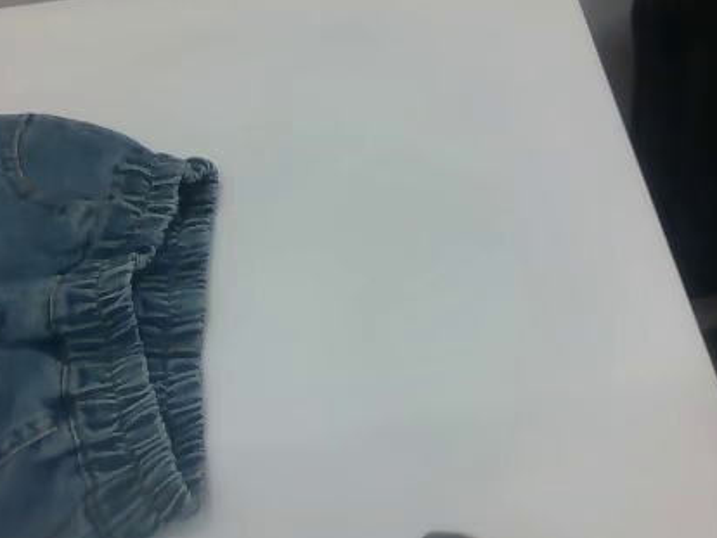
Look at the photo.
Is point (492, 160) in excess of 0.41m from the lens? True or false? True.
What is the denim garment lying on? The denim garment is lying on a white surface.
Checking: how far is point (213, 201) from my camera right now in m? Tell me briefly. The distance from the camera to point (213, 201) is 0.558m.
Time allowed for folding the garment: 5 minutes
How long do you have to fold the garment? 5 minutes
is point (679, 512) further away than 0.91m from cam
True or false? False.
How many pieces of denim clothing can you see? One
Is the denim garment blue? Yes, it is blue.
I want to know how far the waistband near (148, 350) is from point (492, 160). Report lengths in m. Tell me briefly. The distance from the waistband near (148, 350) to point (492, 160) is 0.205m.
